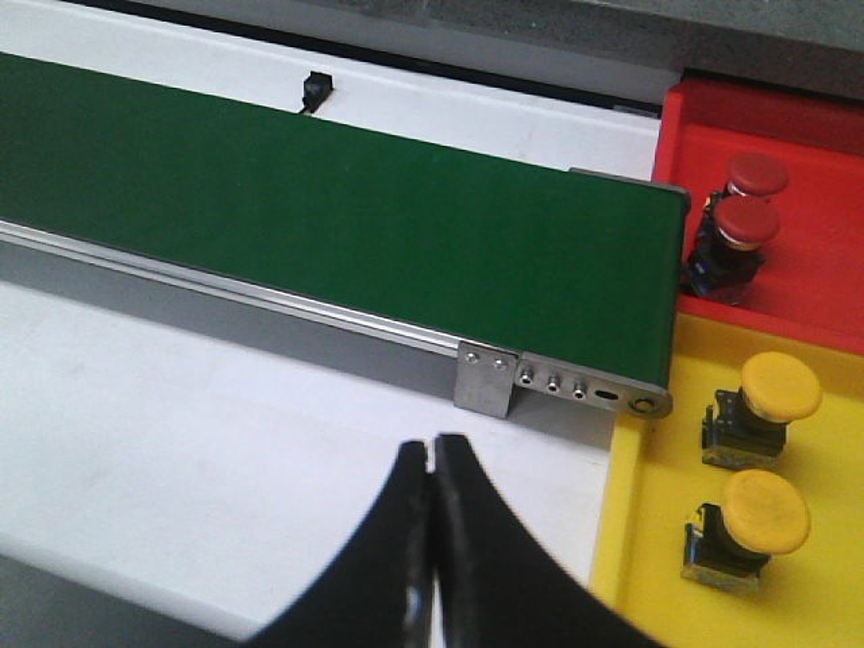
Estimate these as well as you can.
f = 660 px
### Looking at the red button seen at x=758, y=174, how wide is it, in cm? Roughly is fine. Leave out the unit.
4

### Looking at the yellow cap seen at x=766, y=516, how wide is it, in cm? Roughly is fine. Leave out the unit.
4

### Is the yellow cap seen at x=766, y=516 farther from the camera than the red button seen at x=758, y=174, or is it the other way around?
red button

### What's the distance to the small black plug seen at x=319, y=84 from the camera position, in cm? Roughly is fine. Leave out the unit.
60

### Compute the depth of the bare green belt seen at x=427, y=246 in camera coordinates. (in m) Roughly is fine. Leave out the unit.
0.40

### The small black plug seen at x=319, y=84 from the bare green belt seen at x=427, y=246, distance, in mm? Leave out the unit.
278

